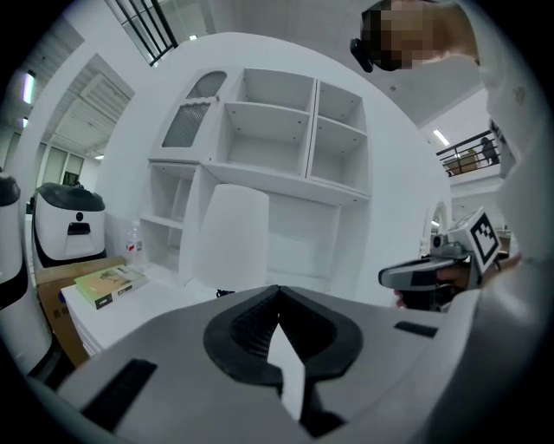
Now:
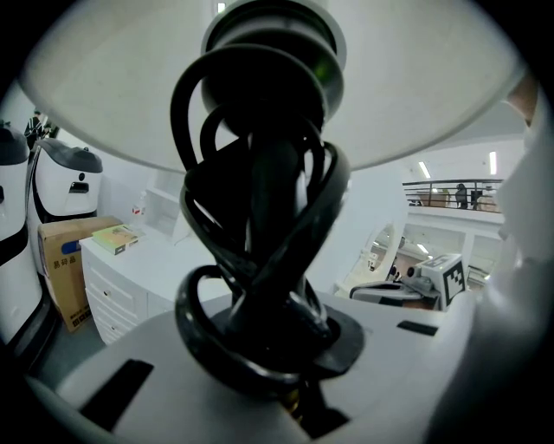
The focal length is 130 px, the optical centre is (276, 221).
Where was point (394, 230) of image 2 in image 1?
[445, 208]
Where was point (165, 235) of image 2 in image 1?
[173, 273]
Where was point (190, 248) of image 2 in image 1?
[205, 287]
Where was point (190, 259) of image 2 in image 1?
hidden
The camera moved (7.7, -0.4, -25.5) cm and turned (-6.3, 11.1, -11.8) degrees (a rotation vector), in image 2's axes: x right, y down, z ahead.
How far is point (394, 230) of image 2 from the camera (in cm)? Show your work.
Same point in image 1: (445, 208)
Lens distortion: too large to triangulate
Depth ≈ 135.1 cm
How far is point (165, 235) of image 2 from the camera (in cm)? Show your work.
Same point in image 1: (173, 273)
Lens distortion: too large to triangulate
Depth ≈ 67.2 cm
